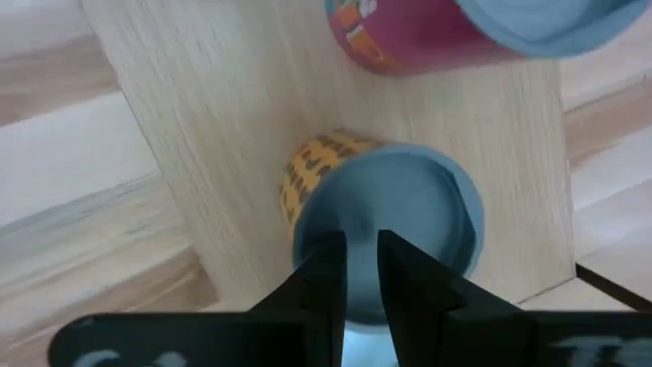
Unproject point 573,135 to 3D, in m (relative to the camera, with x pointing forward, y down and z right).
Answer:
(0.233, -0.034, 0.176)

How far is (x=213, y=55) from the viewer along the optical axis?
0.436ft

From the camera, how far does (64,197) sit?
174mm

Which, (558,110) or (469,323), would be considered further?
(558,110)

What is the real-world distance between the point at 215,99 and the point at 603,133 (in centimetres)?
26.7

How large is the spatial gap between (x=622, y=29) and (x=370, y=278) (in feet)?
0.311

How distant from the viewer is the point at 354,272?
115 mm

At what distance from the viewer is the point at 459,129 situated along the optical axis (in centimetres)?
16.4

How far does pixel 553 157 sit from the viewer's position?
0.180 m

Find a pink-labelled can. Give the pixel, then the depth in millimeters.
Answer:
(431,35), 85 millimeters

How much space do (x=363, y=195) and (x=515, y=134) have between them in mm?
108

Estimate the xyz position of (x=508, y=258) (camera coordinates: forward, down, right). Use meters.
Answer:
(0.191, 0.044, 0.106)

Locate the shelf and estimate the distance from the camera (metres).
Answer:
(204, 132), 0.139 metres

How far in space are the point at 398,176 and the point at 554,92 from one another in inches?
4.66

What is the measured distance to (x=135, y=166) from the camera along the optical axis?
178 mm

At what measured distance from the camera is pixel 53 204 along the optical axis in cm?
17.4

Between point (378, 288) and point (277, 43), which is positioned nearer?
point (378, 288)

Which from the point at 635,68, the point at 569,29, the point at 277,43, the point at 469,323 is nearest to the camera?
the point at 469,323

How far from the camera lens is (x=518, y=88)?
16.5 cm

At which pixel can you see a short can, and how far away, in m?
(410, 194), 0.116 m
